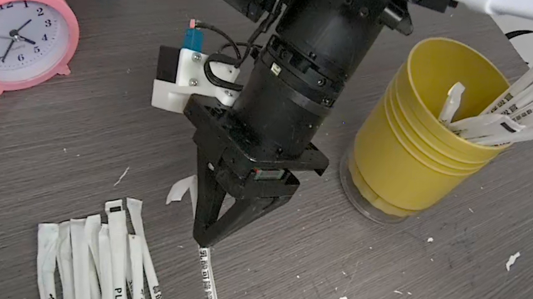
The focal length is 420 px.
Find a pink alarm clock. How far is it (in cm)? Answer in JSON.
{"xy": [2, 19], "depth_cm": 34.7}
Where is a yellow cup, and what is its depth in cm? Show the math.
Position in the image: (408, 160)
Edge pixels: (377, 105), (477, 169)
Size in pixels = √((477 − 377)² + (169 − 105)²) = 119 px
Physical size ≈ 10.3 cm
Distance = focal length × physical size ÷ size in pixels = 420 × 10.3 ÷ 119 = 36.4 cm
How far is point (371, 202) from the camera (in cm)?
44.0
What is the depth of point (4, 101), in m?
0.40
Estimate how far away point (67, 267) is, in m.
0.34
